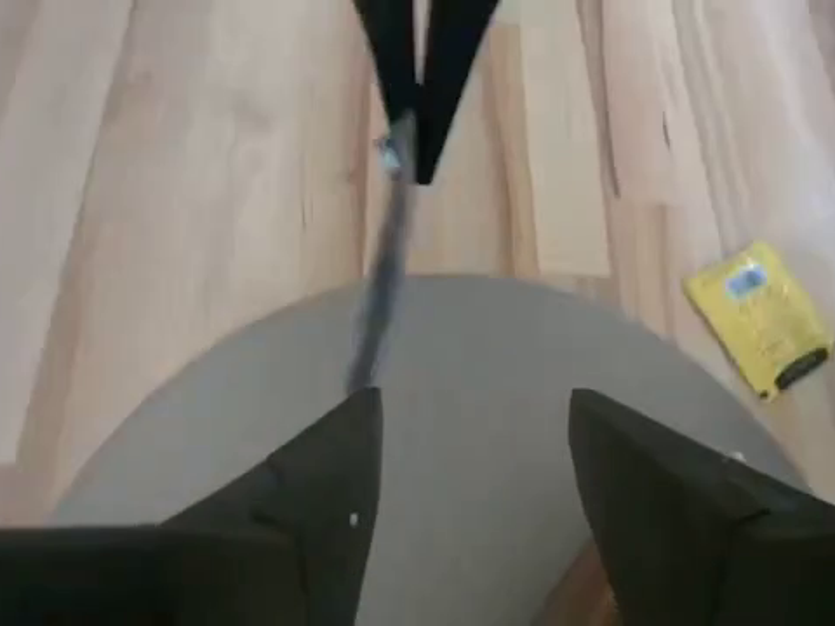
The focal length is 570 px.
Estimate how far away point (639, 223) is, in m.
0.324
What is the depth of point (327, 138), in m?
0.310
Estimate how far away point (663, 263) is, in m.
0.317
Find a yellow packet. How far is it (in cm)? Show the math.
Location: (752, 301)
Opposite edges: (725, 261), (803, 377)
Apparent span = √((803 − 725)² + (377 − 261)²) = 140 px
Actual span ≈ 7.4 cm
Distance = focal length × actual span ÷ apparent span = 570 × 7.4 ÷ 140 = 30.1 cm
